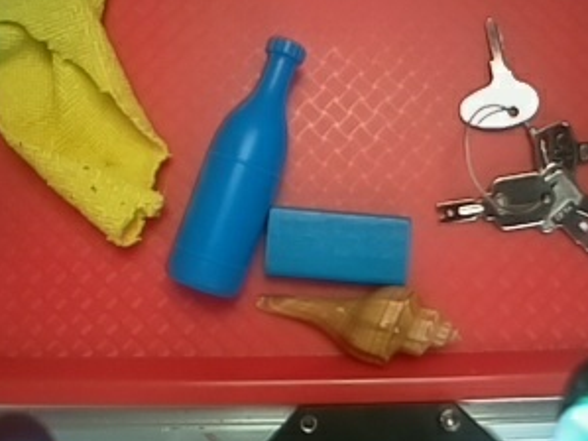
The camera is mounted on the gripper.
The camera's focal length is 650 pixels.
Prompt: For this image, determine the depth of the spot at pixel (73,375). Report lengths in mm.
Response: roughly 276mm

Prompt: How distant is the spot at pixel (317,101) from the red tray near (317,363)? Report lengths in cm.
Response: roughly 11.6cm

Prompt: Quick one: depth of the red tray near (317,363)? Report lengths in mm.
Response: roughly 279mm

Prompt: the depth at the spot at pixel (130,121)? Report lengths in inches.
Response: roughly 11.2in

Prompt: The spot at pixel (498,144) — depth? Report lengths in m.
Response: roughly 0.290m

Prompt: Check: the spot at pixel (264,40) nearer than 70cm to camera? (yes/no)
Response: yes

